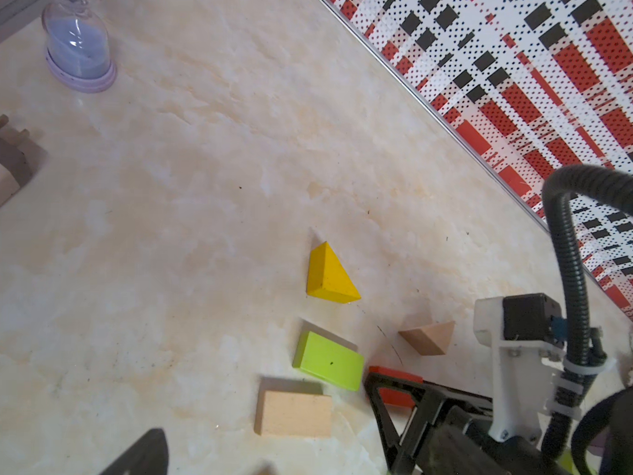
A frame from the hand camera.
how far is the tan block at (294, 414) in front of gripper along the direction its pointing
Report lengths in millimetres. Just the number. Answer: 102
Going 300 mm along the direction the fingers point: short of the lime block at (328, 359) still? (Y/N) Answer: N.
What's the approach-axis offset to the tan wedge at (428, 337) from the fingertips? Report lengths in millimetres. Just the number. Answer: 179
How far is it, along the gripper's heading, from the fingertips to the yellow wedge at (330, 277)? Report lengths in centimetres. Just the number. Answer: 17.0
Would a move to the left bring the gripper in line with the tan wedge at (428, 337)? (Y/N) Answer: N.
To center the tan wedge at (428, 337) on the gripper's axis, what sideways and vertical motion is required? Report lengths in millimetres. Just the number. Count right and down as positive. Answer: [125, 103]
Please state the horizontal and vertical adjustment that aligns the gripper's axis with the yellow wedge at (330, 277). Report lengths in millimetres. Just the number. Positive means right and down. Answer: [25, 36]
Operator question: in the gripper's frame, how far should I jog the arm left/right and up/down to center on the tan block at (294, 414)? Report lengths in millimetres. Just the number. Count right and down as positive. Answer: [-5, 109]
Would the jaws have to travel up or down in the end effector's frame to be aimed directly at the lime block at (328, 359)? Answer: down
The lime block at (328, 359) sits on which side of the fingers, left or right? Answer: right
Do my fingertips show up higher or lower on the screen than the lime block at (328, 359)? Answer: Lower.
